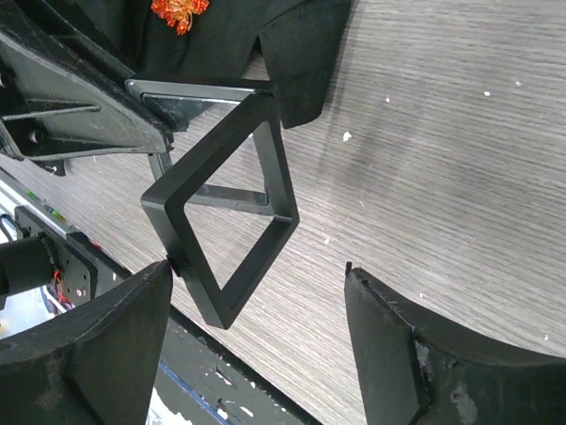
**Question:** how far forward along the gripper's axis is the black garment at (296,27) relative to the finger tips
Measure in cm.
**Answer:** 12 cm.

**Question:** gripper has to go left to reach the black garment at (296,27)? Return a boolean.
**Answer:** False

